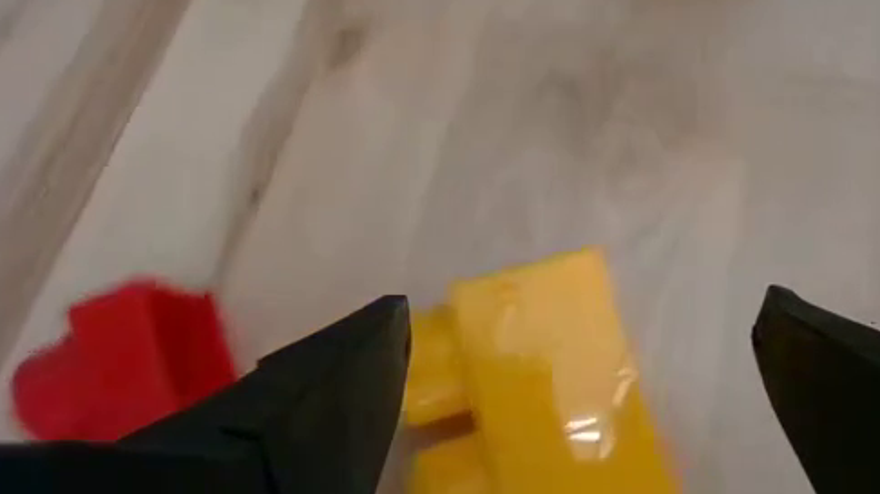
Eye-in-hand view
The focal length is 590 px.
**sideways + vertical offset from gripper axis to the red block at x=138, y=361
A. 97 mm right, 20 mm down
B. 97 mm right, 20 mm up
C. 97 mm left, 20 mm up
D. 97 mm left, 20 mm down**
D

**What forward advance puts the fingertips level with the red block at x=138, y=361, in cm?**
1.5 cm.

